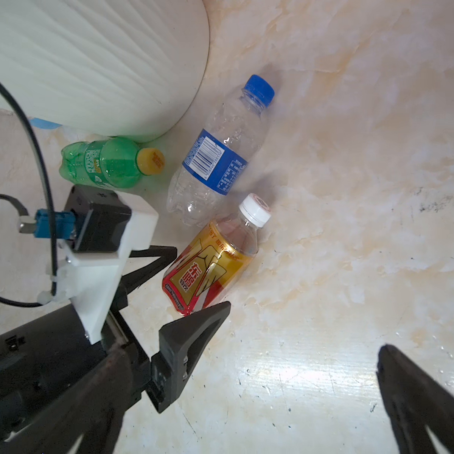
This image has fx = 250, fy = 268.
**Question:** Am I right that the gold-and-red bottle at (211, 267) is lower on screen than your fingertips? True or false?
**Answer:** false

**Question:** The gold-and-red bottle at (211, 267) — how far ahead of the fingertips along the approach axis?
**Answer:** ~5.3in

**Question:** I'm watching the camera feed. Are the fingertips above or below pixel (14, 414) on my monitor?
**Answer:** above

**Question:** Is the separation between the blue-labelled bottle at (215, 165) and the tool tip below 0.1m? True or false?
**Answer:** false

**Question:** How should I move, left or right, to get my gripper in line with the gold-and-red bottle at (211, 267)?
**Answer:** left

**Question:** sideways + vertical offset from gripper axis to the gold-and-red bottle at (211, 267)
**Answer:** left by 1.5in / down by 2.5in

